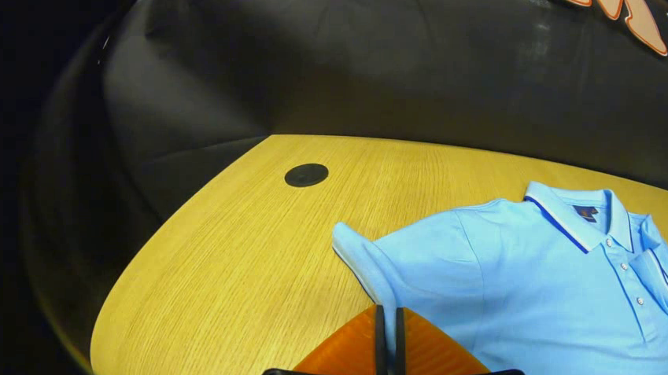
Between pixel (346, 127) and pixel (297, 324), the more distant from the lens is pixel (346, 127).
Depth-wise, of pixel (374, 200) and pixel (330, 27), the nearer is pixel (374, 200).
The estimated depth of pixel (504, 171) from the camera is 0.280 m.
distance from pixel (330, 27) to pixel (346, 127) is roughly 0.180 m
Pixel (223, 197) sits 0.279 m from the camera.
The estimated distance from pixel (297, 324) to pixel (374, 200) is 0.152 m.
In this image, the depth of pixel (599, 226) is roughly 0.158 m.
